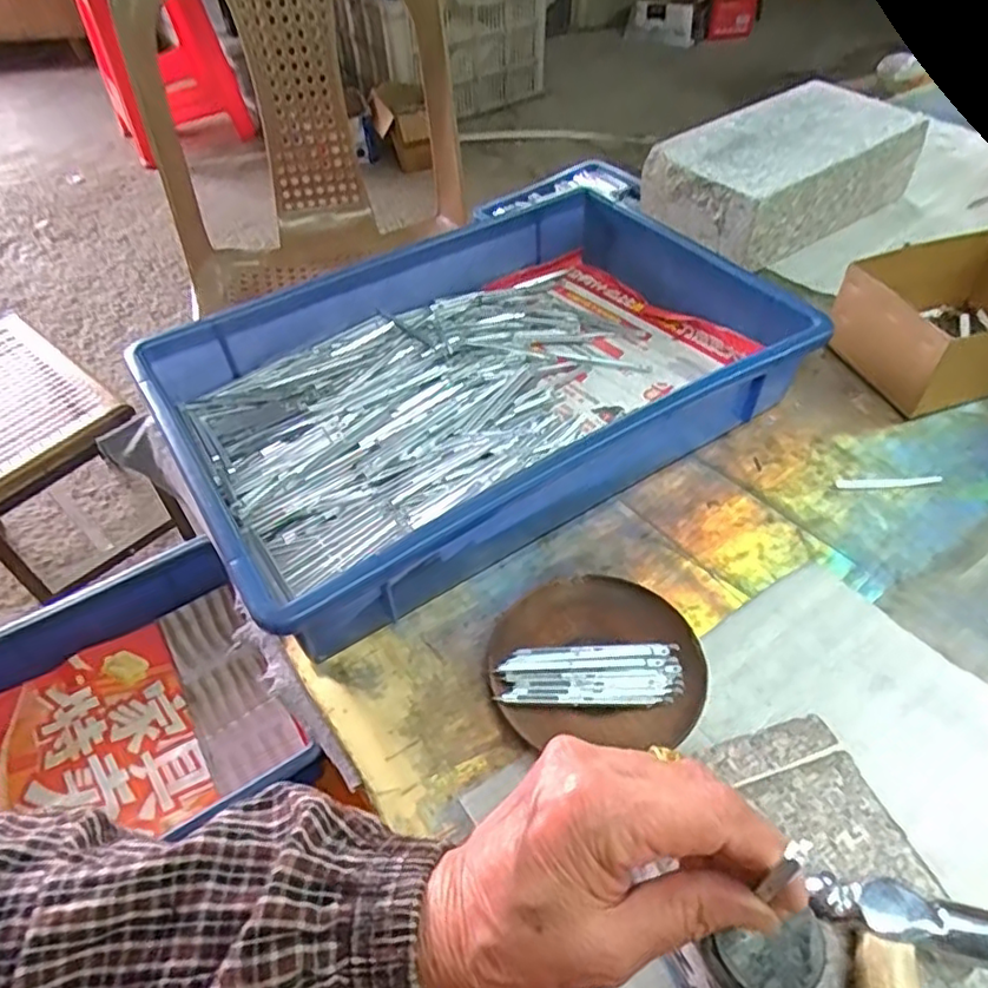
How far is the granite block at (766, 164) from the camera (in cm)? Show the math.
Edge pixels: (664, 224), (924, 117)
Physical span: about 28.1 cm
Span in pixels = sqrt((924 - 664)^2 + (224 - 117)^2) = 281 px
Focal length: about 700 px
Depth = focal length * physical span / span in pixels = 700 * 28.1 / 281 = 70.0 cm
